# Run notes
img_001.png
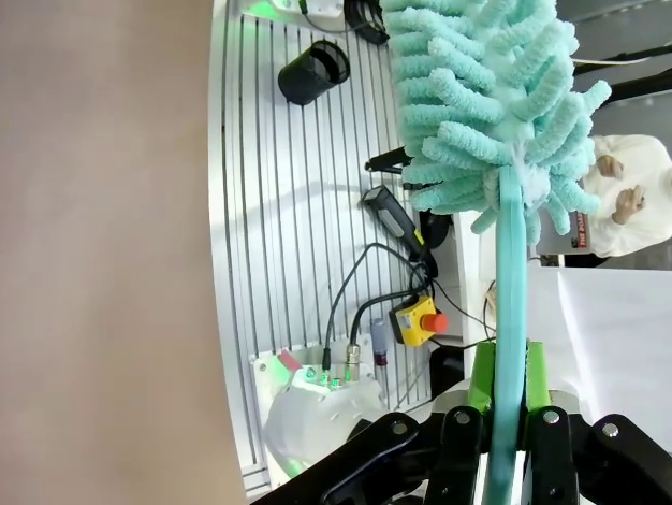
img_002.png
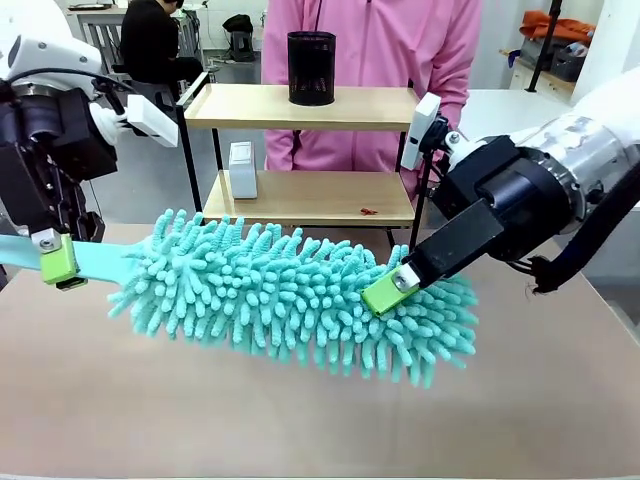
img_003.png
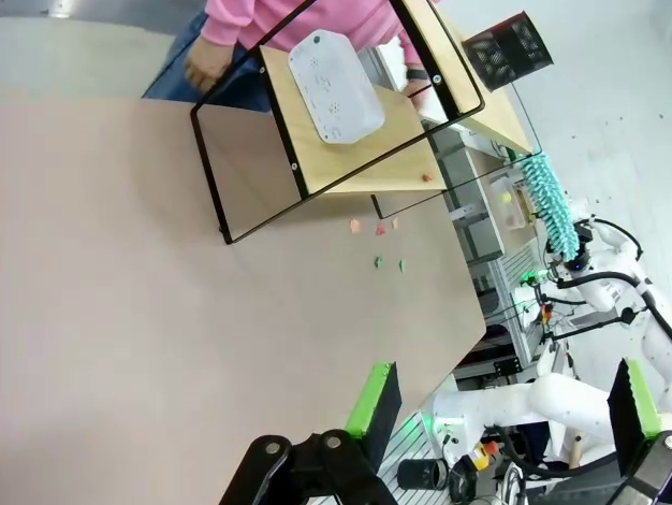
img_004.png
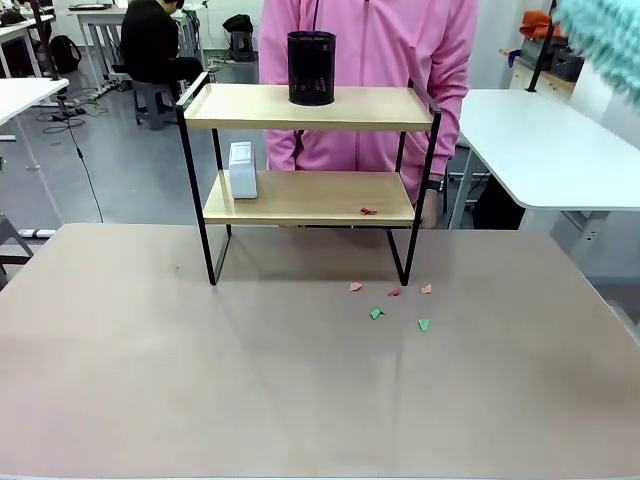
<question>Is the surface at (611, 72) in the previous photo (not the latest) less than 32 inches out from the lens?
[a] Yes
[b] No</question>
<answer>[b] No</answer>
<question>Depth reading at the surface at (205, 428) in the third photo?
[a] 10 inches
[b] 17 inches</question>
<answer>[b] 17 inches</answer>
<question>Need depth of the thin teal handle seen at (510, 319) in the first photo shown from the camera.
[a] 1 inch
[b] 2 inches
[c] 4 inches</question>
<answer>[c] 4 inches</answer>
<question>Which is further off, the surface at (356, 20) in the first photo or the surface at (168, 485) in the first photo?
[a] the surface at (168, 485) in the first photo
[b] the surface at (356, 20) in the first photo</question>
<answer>[b] the surface at (356, 20) in the first photo</answer>
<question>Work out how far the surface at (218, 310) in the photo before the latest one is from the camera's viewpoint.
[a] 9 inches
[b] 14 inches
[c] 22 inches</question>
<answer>[c] 22 inches</answer>
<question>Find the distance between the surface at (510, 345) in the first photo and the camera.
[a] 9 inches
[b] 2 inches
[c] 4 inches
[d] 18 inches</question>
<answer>[c] 4 inches</answer>
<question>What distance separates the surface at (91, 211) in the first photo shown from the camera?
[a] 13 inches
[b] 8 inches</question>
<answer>[a] 13 inches</answer>
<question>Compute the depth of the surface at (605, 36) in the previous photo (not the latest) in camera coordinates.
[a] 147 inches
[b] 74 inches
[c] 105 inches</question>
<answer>[b] 74 inches</answer>
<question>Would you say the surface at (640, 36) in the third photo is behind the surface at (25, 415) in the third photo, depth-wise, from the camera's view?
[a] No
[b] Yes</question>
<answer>[b] Yes</answer>
